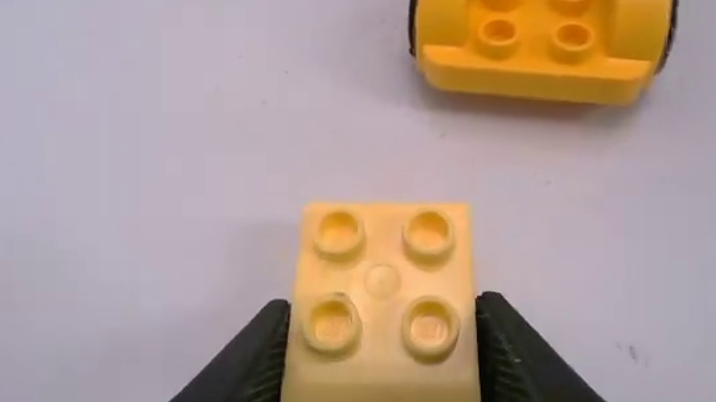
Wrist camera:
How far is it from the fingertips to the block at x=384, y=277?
1.0 centimetres
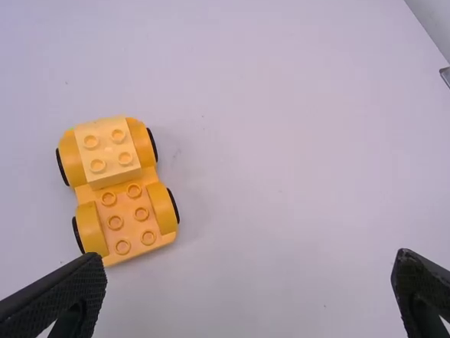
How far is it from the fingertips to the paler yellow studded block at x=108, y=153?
12.7 centimetres
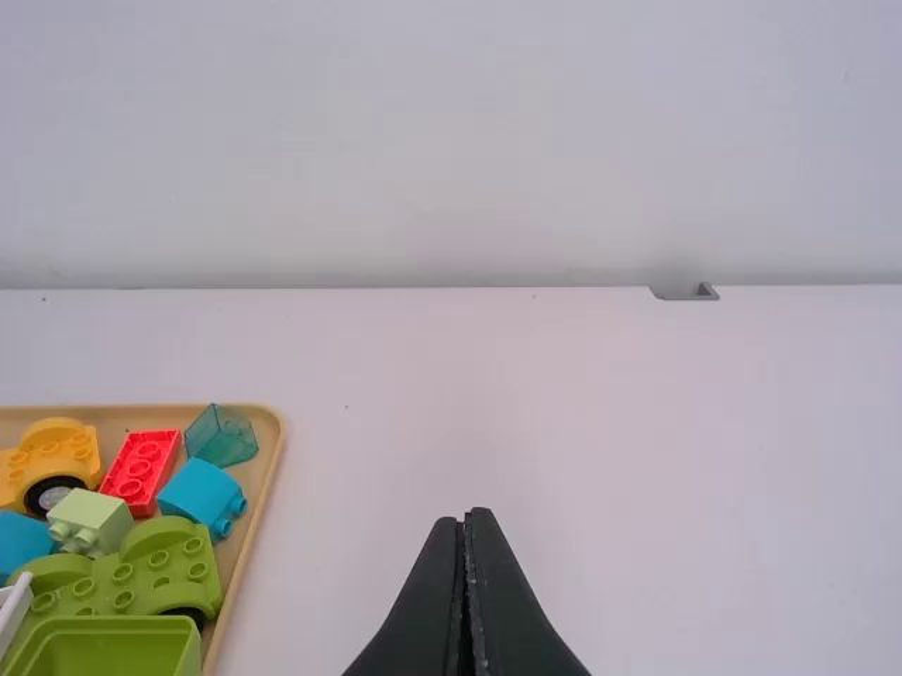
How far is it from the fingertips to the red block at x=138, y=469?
31.0 centimetres
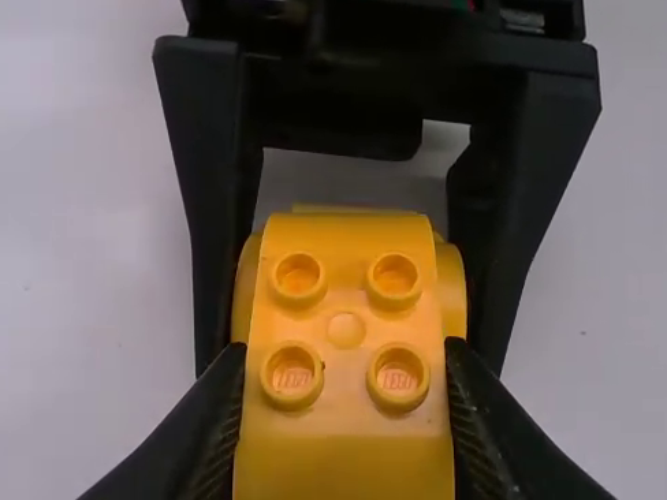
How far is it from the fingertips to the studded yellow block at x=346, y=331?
1.3 centimetres
